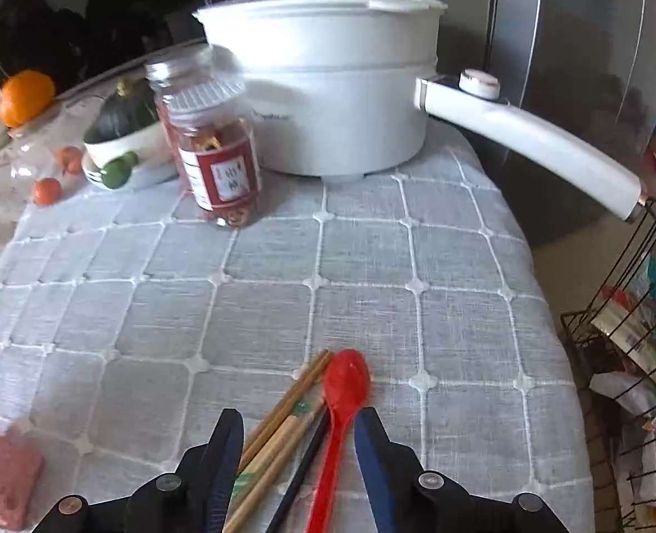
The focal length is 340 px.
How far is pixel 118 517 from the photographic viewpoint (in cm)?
5.4

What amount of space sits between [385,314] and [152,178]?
27.9 centimetres

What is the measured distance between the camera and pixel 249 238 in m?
0.278

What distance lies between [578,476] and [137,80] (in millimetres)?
532

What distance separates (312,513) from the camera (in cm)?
14.2

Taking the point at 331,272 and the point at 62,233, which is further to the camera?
the point at 62,233

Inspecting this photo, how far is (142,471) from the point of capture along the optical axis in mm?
154

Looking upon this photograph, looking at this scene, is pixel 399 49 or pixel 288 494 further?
pixel 399 49

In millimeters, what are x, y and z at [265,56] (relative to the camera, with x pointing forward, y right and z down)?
(227, -43, -166)

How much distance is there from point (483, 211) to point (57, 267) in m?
0.422

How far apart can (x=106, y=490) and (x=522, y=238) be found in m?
0.387

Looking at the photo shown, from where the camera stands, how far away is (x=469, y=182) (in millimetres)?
328

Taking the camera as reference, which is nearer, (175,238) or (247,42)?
(247,42)

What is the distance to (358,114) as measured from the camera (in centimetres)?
26.6

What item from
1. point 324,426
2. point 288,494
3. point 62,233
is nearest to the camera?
point 288,494

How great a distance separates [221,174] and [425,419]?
0.217 metres

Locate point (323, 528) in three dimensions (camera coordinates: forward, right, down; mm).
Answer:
(137, 0, 132)

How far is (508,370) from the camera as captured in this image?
0.195 meters

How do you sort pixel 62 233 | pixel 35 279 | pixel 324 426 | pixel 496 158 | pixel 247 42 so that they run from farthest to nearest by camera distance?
1. pixel 496 158
2. pixel 62 233
3. pixel 35 279
4. pixel 247 42
5. pixel 324 426

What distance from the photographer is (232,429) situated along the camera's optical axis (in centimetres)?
9.4

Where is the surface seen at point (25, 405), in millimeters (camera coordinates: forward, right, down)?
(173, -239, 96)

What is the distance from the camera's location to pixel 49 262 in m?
0.273

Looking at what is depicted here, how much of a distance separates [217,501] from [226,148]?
22.2 centimetres
